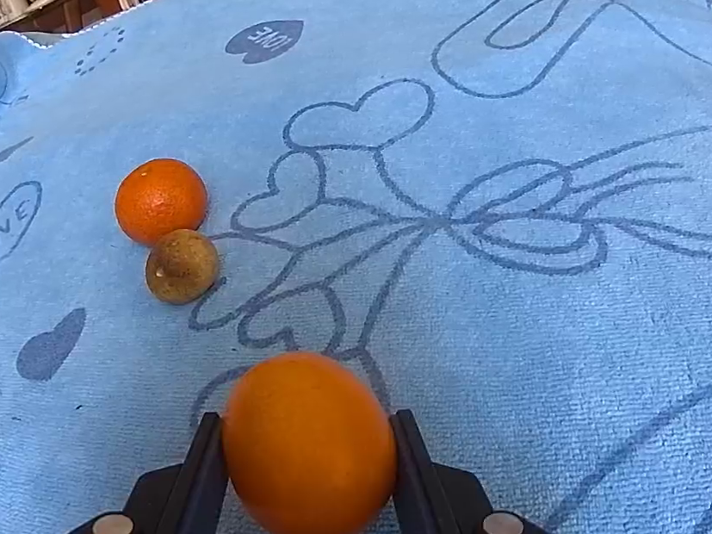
1. If the robot picked up the orange near (309, 447), would it need to carry it left or right to reach the small brown fruit near (184, 264)?
left
2. Assess: is the small brown fruit near (184, 264) narrow enough for a finger spread of 5 centimeters? Yes or no?
yes
3. On screen, relative to the small brown fruit near (184, 264), is the orange near (309, 447) up or down?
down
4. Moving the orange near (309, 447) so it sits at the small brown fruit near (184, 264): farther from the camera, or closer to the camera?
farther
